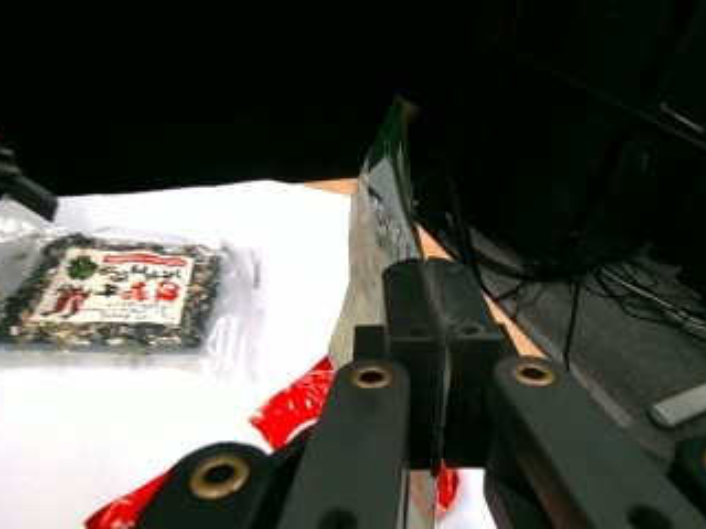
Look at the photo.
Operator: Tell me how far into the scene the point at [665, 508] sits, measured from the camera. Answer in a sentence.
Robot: It's roughly 4 cm from the lens.
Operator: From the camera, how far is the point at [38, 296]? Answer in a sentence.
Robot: It's about 44 cm away.
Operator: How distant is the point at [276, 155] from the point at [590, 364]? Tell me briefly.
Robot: Roughly 112 cm in a straight line.
